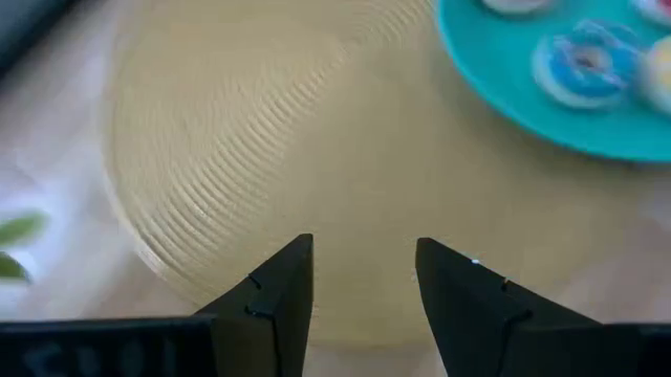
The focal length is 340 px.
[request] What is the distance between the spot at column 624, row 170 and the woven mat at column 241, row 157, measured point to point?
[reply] Approximately 21.9 centimetres.
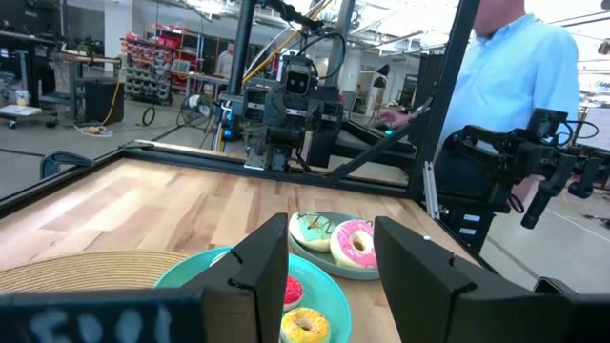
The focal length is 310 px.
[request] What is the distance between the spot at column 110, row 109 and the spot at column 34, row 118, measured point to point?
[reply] Approximately 63.6 centimetres.
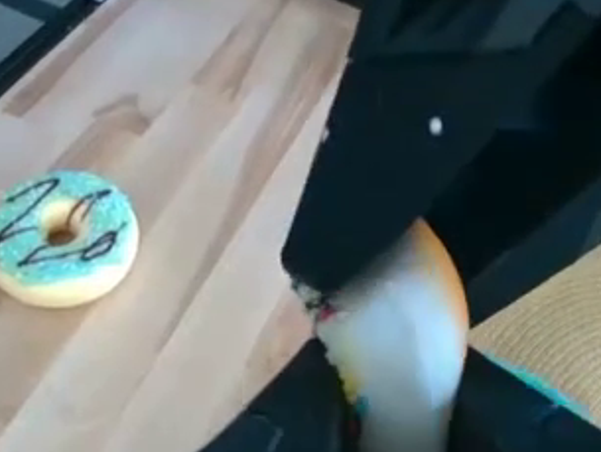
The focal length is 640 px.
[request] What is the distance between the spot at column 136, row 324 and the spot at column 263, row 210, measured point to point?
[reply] Approximately 10.9 centimetres.
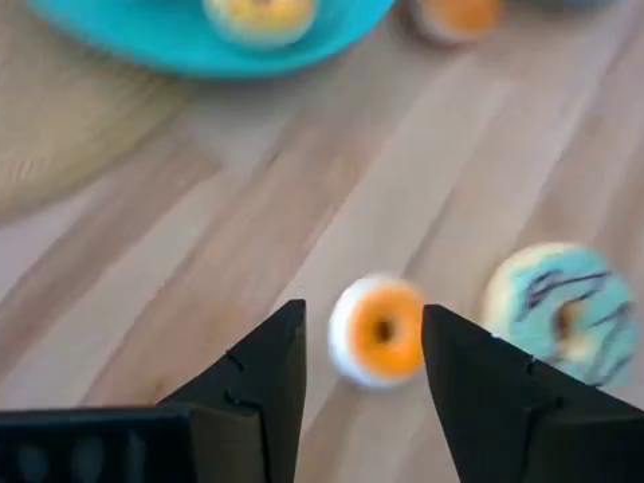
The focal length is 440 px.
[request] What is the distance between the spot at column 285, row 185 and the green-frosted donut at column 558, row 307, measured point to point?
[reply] Approximately 14.0 centimetres.
